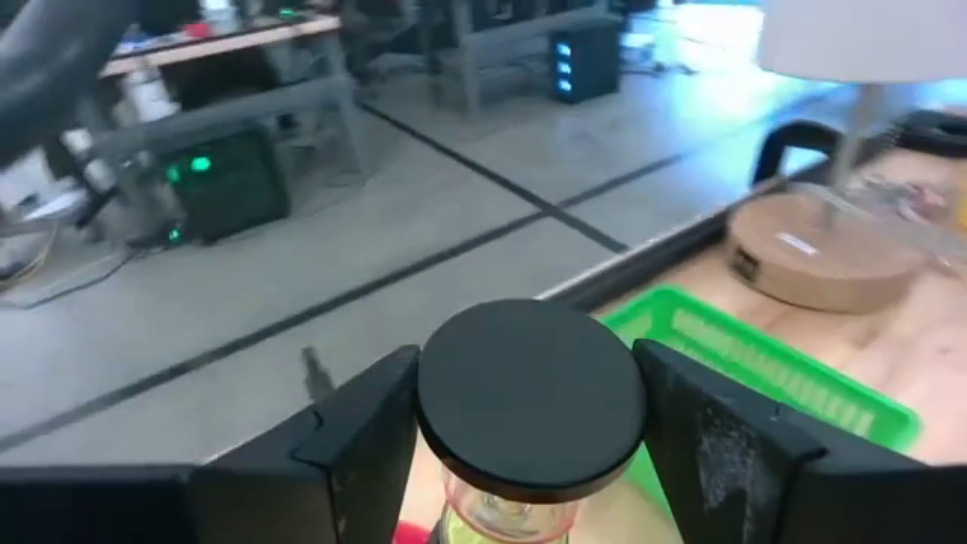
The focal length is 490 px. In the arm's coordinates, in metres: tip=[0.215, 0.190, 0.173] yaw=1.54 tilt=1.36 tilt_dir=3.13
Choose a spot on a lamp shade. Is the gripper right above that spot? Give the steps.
Lamp shade: at (834, 40)
Spot straight below the gripper: (531, 361)
Gap right in the picture: about 0.200 m
Gap up in the picture: about 0.235 m
Picture right, in the arm's axes = (cos(yaw), sin(yaw)) = (cos(1.54), sin(1.54)) = (0.031, 1.000)
Picture up, in the arm's axes = (-sin(yaw), cos(yaw)) = (-1.000, 0.031)
Move = gap right * picture right + gap up * picture up = 0.200 * (0.031, 1.000) + 0.235 * (-1.000, 0.031) = (-0.229, 0.207) m
Target = tip + move = (0.215, 0.190) + (-0.229, 0.207) = (-0.014, 0.397) m
Length of the move = sqrt((-0.229)^2 + 0.207^2) = 0.309 m
Lined up (within 0.02 m)? 0.309 >= 0.02, so no
